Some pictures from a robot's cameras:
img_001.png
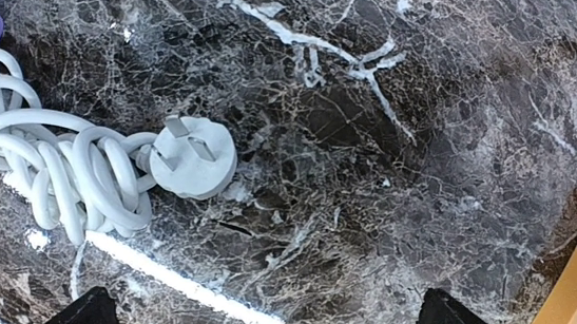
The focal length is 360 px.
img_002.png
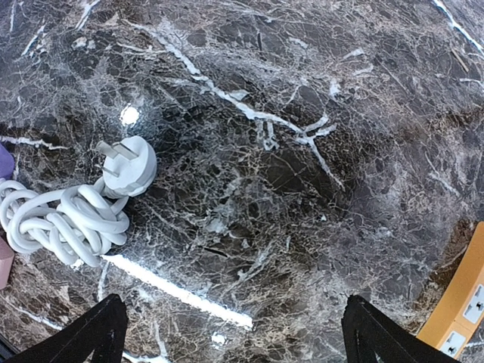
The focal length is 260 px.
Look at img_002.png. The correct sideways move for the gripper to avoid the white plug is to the right.
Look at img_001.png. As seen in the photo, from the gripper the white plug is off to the left.
